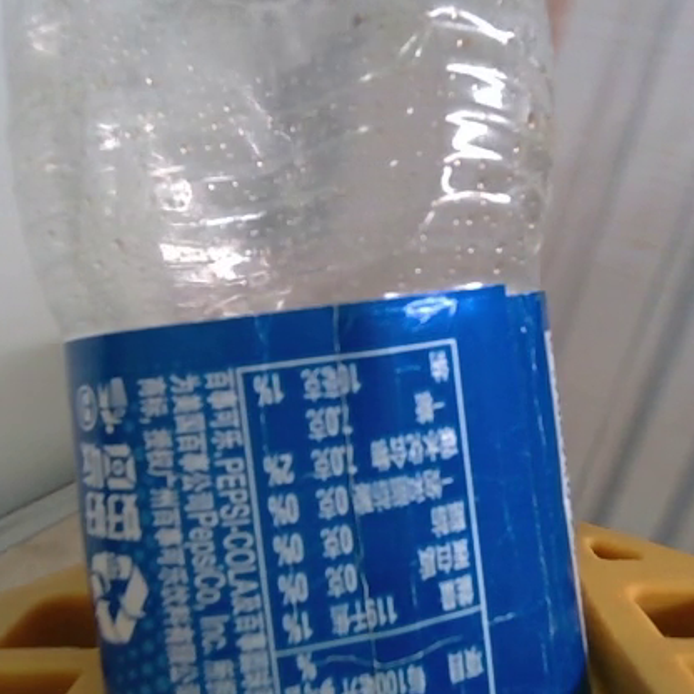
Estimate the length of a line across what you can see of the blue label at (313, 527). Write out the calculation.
Real span ≈ 4.2 cm
Endpoints: (87, 554), (563, 499)
Apparent span = sqrt((563 - 87)^2 + (554 - 499)^2) = 479 px
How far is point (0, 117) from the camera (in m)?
0.56
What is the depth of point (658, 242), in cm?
67.0
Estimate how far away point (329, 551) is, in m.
0.05
